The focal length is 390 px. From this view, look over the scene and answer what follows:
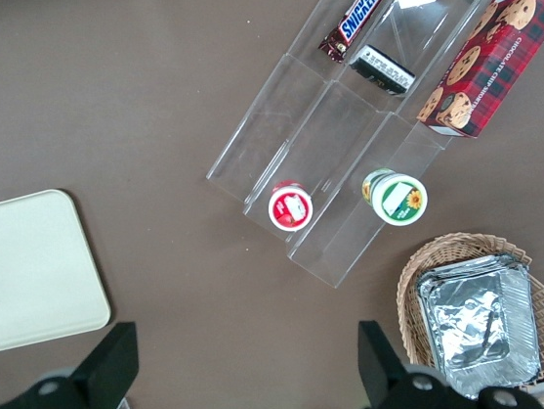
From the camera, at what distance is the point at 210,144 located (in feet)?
2.00

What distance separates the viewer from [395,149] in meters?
0.46

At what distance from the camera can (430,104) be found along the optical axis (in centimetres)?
53.1

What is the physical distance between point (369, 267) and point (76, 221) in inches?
19.18

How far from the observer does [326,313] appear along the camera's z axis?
2.174 feet

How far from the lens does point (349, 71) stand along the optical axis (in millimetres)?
582

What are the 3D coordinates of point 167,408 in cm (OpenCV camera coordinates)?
(-18.6, 36.3, 71.0)

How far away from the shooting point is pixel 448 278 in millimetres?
585

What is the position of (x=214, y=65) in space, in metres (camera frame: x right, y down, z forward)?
(-0.087, -0.212, 0.582)

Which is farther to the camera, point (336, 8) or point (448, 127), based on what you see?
point (336, 8)

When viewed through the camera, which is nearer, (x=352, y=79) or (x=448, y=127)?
(x=448, y=127)

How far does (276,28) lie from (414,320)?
0.51 m

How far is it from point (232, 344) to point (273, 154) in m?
0.34

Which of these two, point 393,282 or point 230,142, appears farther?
point 393,282

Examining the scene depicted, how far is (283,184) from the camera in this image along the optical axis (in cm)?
44.7

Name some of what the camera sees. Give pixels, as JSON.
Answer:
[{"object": "cream tray", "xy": [14, 271]}]

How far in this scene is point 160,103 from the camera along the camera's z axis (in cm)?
59.5

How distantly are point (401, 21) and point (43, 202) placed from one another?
2.037 feet
